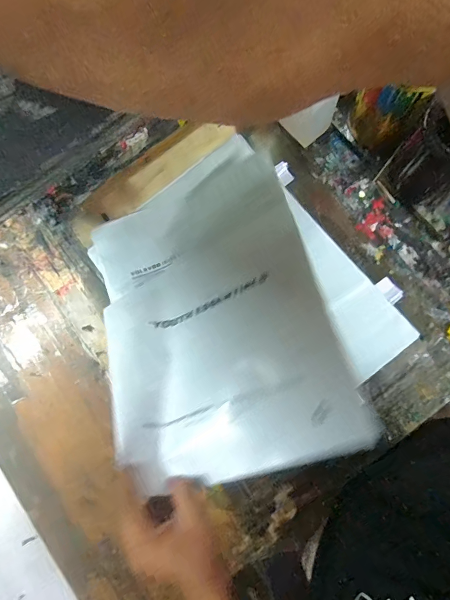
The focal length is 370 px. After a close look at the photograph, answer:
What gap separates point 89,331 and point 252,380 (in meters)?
0.33

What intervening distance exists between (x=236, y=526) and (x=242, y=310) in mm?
339

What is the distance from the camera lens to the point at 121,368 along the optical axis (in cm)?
52.6

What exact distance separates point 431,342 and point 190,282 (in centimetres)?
40.2

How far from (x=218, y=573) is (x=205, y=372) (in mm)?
219

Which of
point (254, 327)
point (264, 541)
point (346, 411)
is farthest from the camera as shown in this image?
point (264, 541)

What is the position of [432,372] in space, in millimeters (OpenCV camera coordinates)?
(329, 115, 585)

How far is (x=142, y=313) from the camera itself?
22.96 inches

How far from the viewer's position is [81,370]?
63.2 centimetres

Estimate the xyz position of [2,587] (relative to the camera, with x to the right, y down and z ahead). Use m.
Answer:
(-0.352, 0.455, 0.584)

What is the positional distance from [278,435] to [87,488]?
36.6 cm

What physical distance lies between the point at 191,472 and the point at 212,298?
0.780ft

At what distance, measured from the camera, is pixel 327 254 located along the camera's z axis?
2.037 ft

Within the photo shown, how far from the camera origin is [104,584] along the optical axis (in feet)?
1.90

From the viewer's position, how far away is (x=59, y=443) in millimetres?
614

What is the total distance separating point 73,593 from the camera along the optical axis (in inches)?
23.07

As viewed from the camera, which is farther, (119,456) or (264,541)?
(264,541)

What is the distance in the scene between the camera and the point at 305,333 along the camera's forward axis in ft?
1.47

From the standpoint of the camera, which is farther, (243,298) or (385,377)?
(385,377)

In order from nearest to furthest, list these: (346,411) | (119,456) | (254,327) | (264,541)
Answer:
(346,411)
(119,456)
(254,327)
(264,541)

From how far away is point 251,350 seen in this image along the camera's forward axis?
1.589 ft

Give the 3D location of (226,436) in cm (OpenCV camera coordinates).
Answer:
(0.1, 16.6, 44.7)

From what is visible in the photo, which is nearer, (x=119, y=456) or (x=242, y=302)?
(x=119, y=456)
